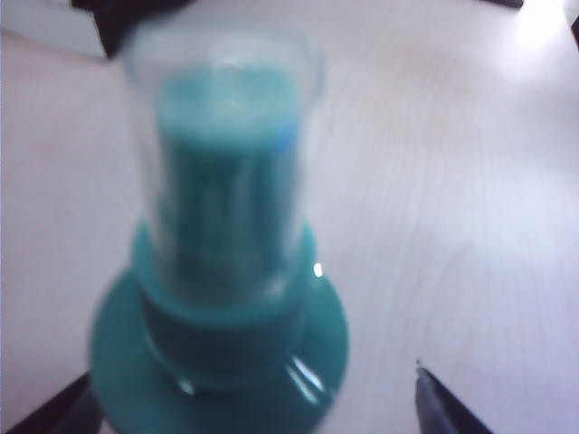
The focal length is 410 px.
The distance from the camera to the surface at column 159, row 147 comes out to 19.8 cm.
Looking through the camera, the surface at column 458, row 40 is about 33.4 cm away.
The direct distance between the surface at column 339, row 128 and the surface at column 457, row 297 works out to 11.4 cm.
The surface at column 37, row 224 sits 16.3 cm from the camera.
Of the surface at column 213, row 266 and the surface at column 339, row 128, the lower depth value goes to the surface at column 213, row 266.
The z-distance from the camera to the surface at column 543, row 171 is 23.4 cm.
